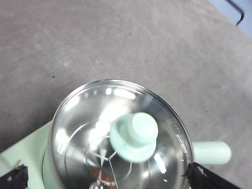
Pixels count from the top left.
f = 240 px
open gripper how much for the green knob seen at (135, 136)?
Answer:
~1.7 inches
